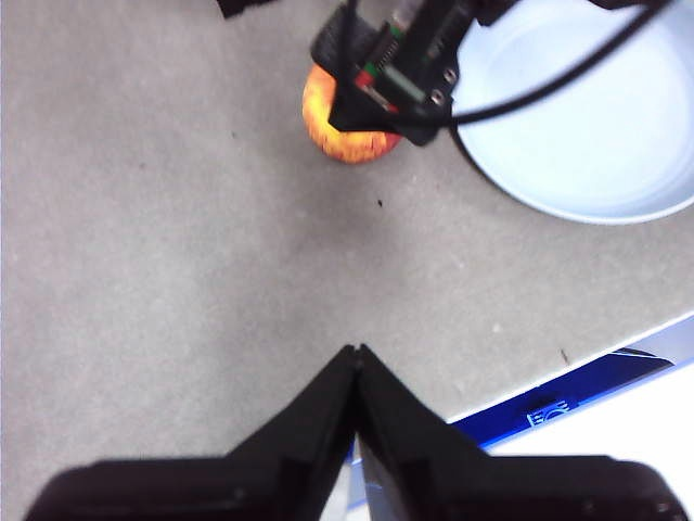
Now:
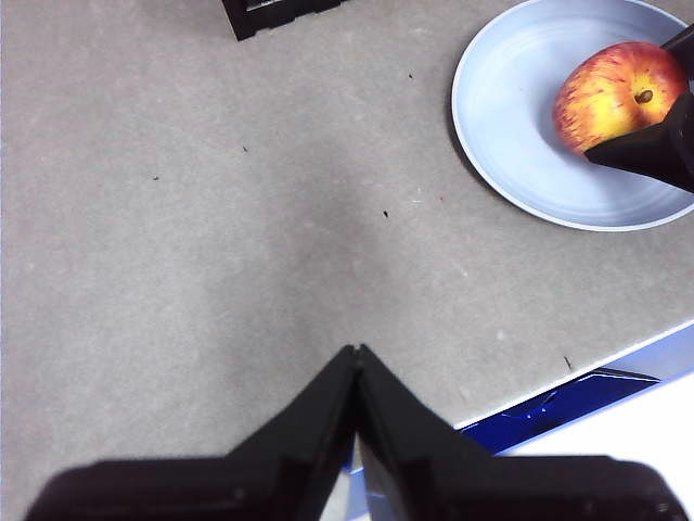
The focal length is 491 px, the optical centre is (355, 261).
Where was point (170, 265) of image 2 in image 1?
[159, 256]
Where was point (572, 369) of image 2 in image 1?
[568, 362]
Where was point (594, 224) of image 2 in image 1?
[594, 215]
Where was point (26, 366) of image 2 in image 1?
[14, 360]
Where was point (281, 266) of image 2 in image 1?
[273, 257]
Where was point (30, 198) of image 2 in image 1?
[13, 186]
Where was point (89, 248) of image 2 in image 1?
[75, 238]
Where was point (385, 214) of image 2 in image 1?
[379, 203]
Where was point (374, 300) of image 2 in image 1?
[368, 292]
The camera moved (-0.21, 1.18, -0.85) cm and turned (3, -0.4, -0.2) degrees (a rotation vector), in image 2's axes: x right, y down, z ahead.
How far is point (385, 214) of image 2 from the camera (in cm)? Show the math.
In image 1: (379, 203)
Lens distortion: small
With the camera's turn undone = (379, 203) rotated by (-3, 0.4, 0.2) degrees = (382, 229)
Parallax in y = 229 - 214 = 15 px
Pixels from centre = 229 - 261 = -32 px
Depth = (focal length · move down - pixels from centre · move ahead) / parallax = (491 · 1.18 - (-32) · (-0.85)) / 15 = (579.38 - 27.2) / 15 = 552.18 / 15 = 36.8 cm
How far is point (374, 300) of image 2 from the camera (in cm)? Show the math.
In image 1: (368, 292)
Lens distortion: small
With the camera's turn undone = (368, 292) rotated by (-3, 0.4, 0.2) degrees = (371, 318)
Parallax in y = 318 - 300 = 18 px
Pixels from centre = 318 - 261 = 57 px
Depth = (focal length · move down - pixels from centre · move ahead) / parallax = (491 · 1.18 - 57 · (-0.85)) / 18 = (579.38 - (-48.45)) / 18 = 627.83 / 18 = 34.9 cm
